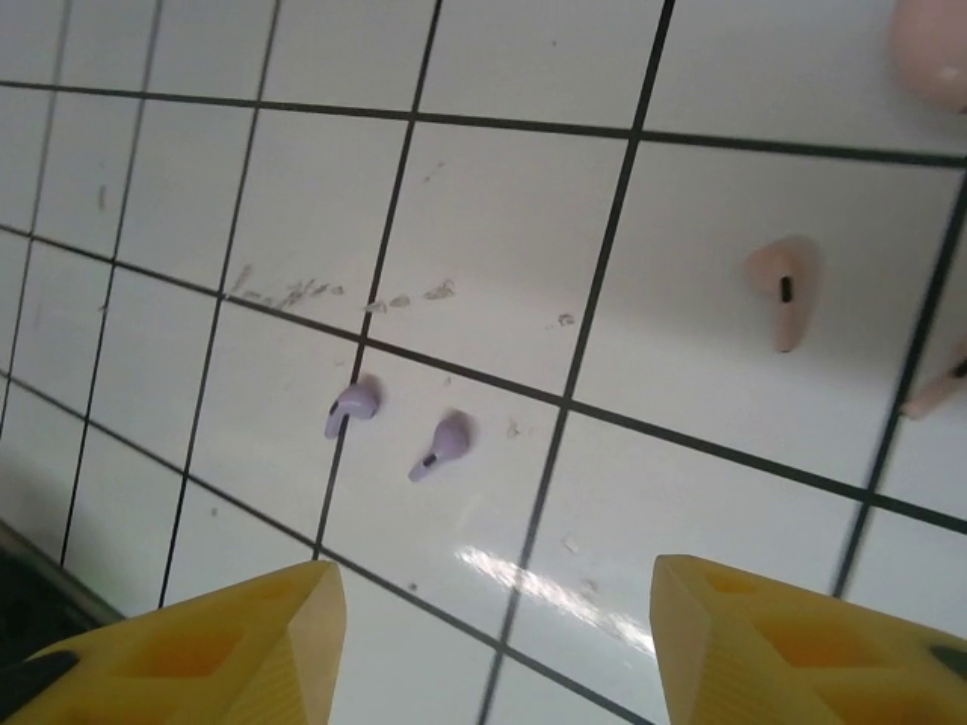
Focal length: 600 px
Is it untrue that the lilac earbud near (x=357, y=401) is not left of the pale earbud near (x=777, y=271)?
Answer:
yes
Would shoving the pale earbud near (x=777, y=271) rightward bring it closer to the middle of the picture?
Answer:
no
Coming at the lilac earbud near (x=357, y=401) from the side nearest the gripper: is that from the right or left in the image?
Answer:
right
